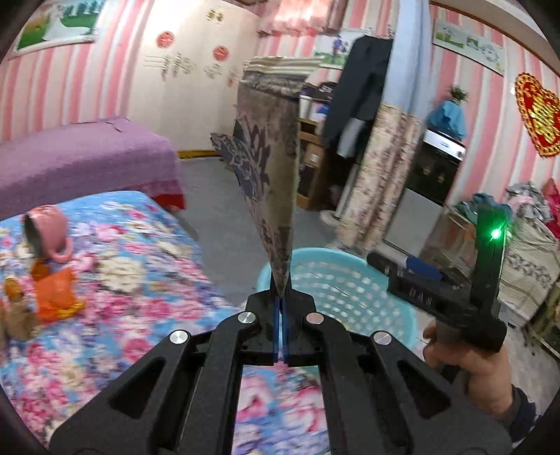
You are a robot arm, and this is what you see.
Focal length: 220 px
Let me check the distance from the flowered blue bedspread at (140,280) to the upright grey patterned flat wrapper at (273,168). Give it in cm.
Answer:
25.0
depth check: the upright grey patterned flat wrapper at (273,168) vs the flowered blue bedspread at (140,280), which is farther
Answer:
flowered blue bedspread
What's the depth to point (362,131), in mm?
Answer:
1295
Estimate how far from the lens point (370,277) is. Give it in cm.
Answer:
37.0
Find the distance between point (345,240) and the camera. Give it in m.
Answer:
1.344
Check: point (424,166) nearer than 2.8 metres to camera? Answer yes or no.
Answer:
Yes
